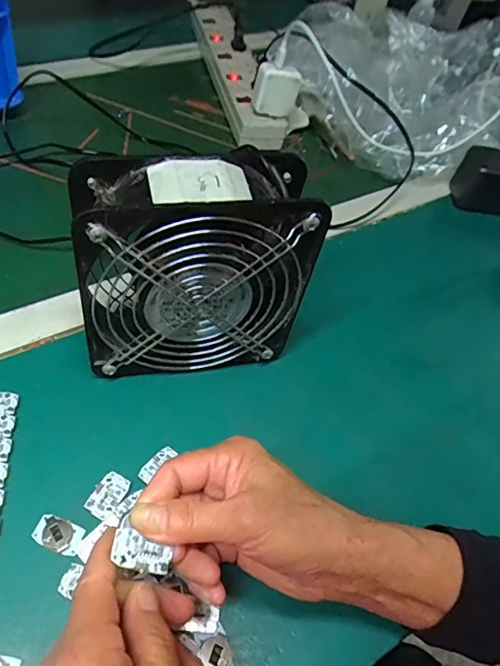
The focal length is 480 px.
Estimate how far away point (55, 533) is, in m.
0.284
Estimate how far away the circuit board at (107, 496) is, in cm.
30.3
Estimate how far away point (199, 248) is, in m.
0.296
